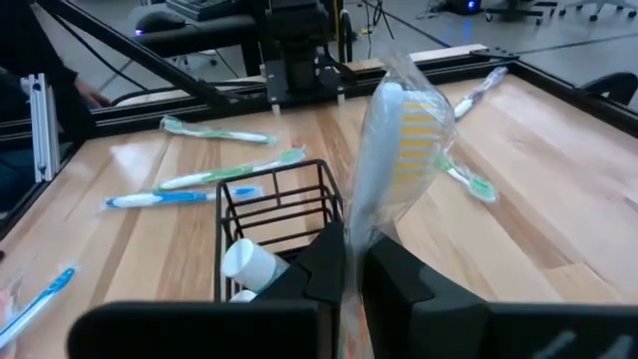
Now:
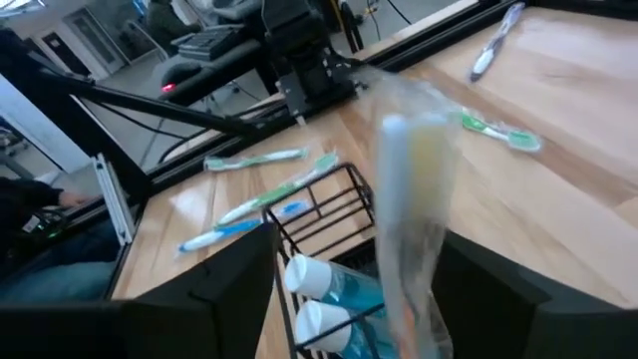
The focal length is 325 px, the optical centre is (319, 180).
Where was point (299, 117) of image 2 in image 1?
[275, 105]
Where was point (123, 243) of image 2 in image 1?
[39, 180]
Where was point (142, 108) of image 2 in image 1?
[110, 41]
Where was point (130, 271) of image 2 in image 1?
[38, 212]
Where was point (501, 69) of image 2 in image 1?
[475, 120]
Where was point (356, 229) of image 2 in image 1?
[304, 231]
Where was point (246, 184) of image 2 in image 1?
[201, 156]
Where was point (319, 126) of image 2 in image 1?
[293, 120]
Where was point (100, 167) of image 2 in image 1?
[37, 87]
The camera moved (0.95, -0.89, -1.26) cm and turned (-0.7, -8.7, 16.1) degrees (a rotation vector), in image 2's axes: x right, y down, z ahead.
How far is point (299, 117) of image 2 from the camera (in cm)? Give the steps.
In image 1: (275, 105)
Lens distortion: small
Corrected for the turn = (275, 105) rotated by (0.7, 8.7, -16.1) degrees = (305, 110)
Parallax in y = 110 - 117 = -7 px, too small to triangulate
Estimated depth ≈ 52.9 cm
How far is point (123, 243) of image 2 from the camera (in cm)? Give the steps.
In image 1: (39, 180)
Lens distortion: small
Corrected for the turn = (39, 180) rotated by (0.7, 8.7, -16.1) degrees = (124, 239)
Parallax in y = 239 - 243 = -4 px, too small to triangulate
Estimated depth ≈ 49.3 cm
